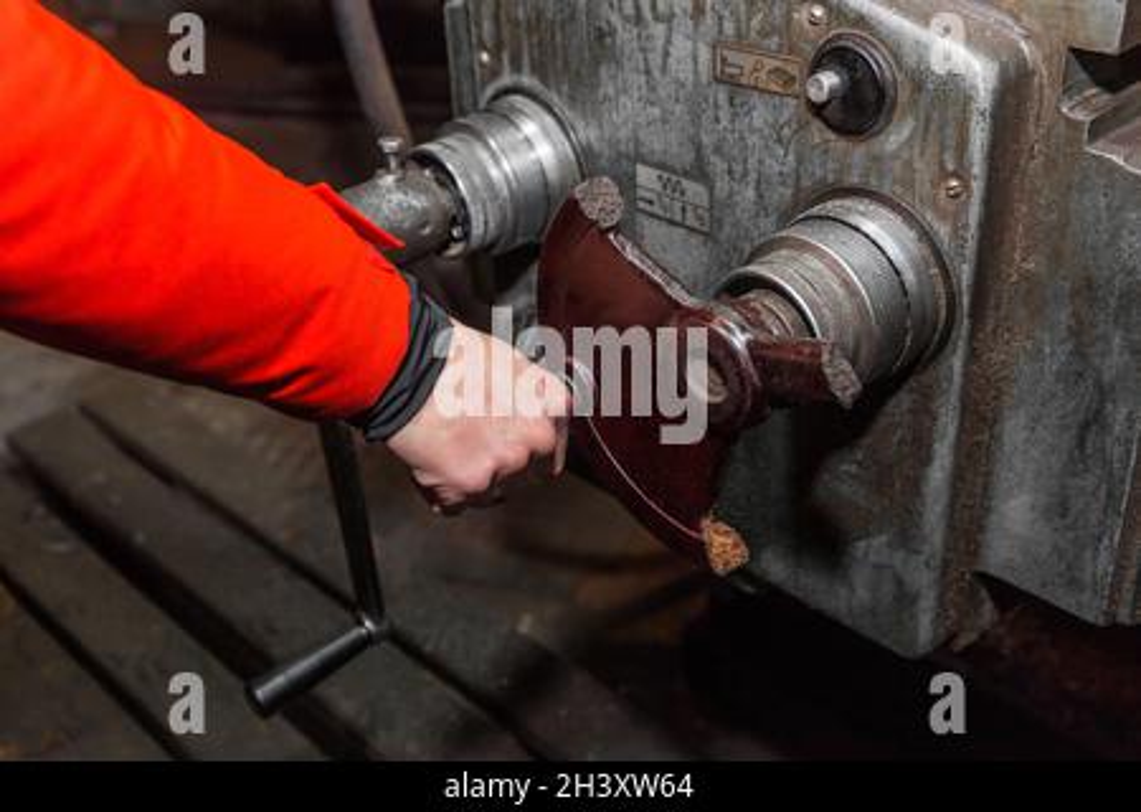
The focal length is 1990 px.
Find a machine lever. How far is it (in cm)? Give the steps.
Position in the image: (363, 587)
Edge pixels: (313, 688), (351, 430)
Span in the image = sqrt((351 - 313)^2 + (688 - 430)^2) = 261 px
Physical span: about 17.0 cm
Depth = focal length * physical span / span in the image = 1990 * 17.0 / 261 = 129.6 cm
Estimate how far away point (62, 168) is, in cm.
91.5
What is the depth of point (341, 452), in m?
1.250
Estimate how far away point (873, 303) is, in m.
1.041
